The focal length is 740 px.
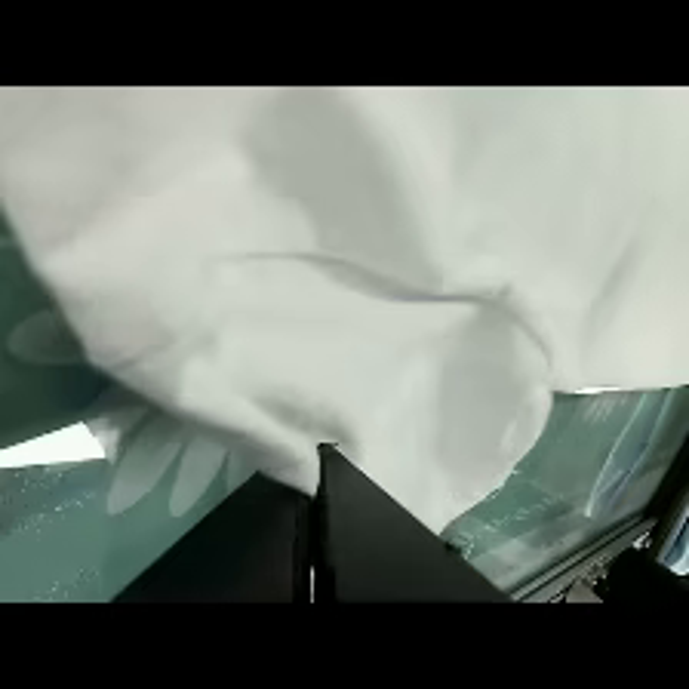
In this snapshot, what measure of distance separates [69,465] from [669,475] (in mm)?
634

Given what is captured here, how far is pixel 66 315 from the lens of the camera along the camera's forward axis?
0.449 feet

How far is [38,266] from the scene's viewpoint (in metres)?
0.128

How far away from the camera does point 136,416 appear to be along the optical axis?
163mm

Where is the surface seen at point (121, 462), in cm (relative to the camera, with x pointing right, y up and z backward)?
(-4.5, -2.4, -16.6)

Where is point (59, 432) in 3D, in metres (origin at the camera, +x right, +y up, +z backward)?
(-0.053, -0.015, -0.150)

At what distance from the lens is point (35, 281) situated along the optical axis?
129 mm

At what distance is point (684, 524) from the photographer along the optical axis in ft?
2.341

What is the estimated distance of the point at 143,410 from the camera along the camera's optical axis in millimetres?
163

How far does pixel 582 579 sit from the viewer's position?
1.949 ft

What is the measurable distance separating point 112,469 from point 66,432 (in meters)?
0.018

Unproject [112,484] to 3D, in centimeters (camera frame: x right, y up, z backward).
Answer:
(-4.7, -2.9, -16.7)

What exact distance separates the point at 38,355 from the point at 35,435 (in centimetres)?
1.8

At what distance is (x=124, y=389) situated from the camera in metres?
0.156

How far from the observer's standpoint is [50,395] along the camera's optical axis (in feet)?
0.471
